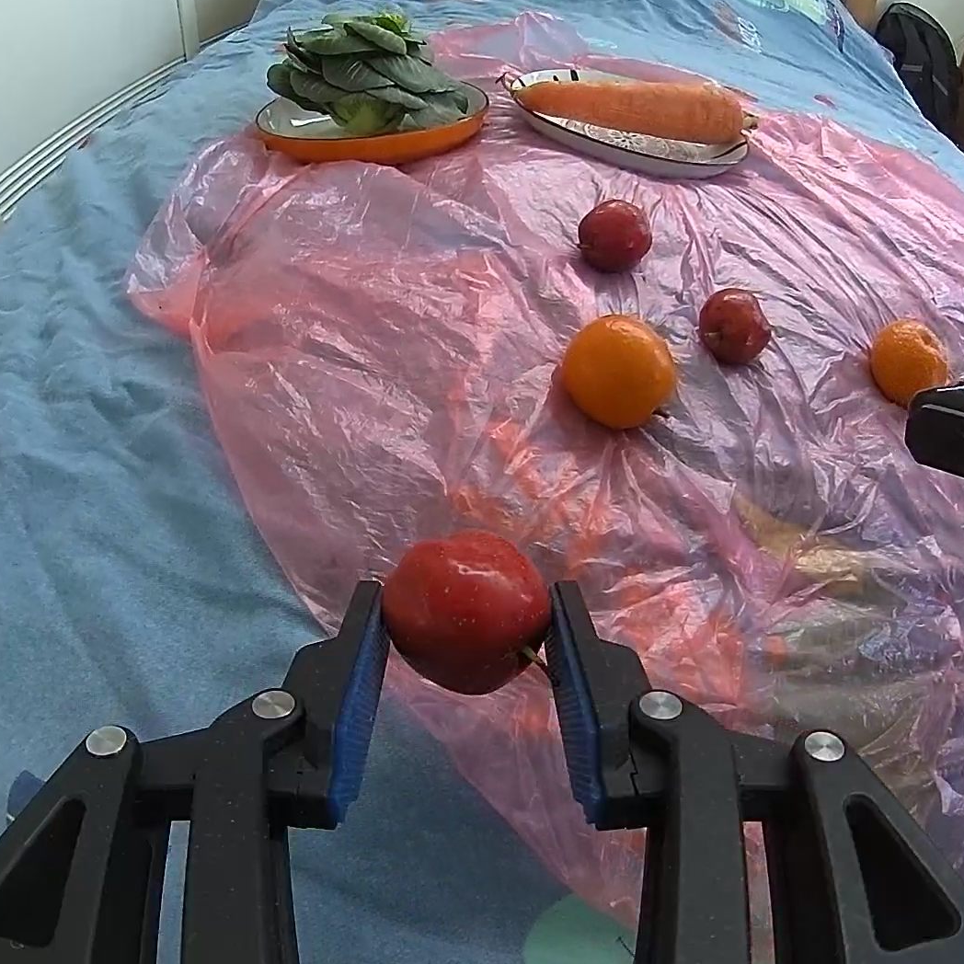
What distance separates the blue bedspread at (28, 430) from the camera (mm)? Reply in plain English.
Along the camera's viewing axis, the blue bedspread at (28, 430) is 196 mm out.
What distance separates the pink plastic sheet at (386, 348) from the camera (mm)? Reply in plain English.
Along the camera's viewing axis, the pink plastic sheet at (386, 348) is 201 mm out.
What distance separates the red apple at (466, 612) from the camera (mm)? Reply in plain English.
Along the camera's viewing axis, the red apple at (466, 612) is 102 mm out.
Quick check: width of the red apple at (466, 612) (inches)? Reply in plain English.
Edge to edge, the red apple at (466, 612) spans 1.2 in.
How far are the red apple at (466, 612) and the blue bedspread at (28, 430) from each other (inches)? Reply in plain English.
The estimated distance from the blue bedspread at (28, 430) to the red apple at (466, 612) is 8.6 in.
